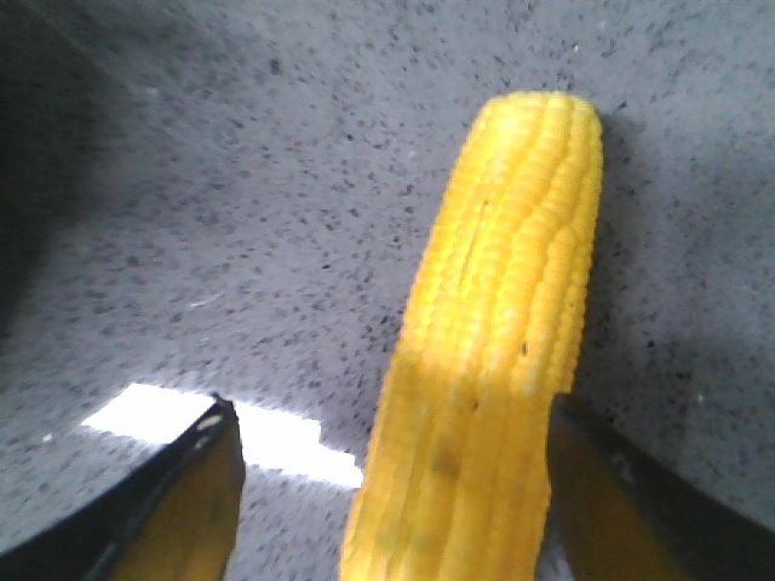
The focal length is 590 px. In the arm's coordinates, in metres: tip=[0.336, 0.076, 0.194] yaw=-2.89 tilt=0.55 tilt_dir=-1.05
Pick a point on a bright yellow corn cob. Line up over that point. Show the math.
Bright yellow corn cob: pixel (451, 505)
Going straight down, the gripper lands at: (416, 423)
Offset right in the picture: about 0.008 m
Offset up in the picture: about -0.020 m
Picture right, in the arm's axes = (cos(yaw), sin(yaw)) = (cos(-2.89), sin(-2.89)) = (-0.969, -0.249)
Picture up, in the arm's axes = (-sin(yaw), cos(yaw)) = (0.249, -0.969)
Move = offset right * picture right + offset up * picture up = 0.008 * (-0.969, -0.249) + (-0.020) * (0.249, -0.969) = (-0.013, 0.017) m
New position = tip + move = (0.336, 0.076) + (-0.013, 0.017) = (0.323, 0.093) m
Distance to move = sqrt((-0.013)^2 + 0.017^2) = 0.021 m
Lined up before moving (within 0.02 m)? 0.021 >= 0.02, so no
